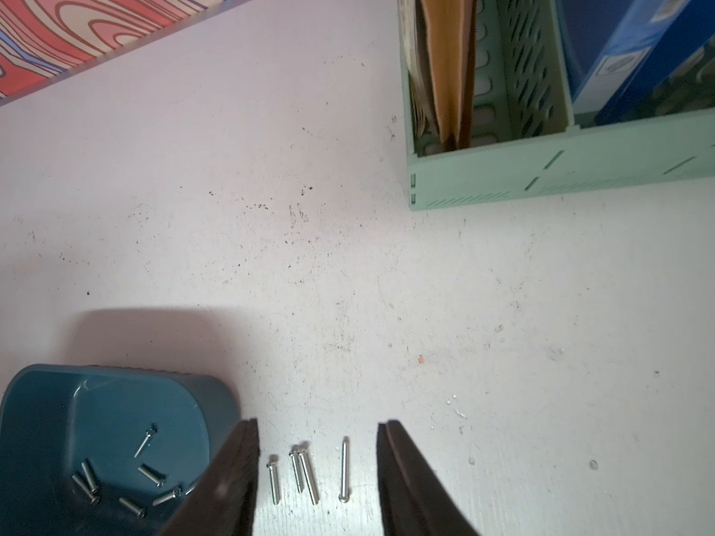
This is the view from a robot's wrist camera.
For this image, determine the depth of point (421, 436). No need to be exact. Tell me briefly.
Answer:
About 10 in from the camera.
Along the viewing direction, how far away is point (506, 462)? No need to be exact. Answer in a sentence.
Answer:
It's about 10 in away.
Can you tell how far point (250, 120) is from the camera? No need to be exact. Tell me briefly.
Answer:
Looks like 13 in.
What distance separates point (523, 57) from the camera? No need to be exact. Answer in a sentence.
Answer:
The depth is 9 in.
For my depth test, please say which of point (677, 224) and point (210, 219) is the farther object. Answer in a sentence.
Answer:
Point (210, 219) is further.
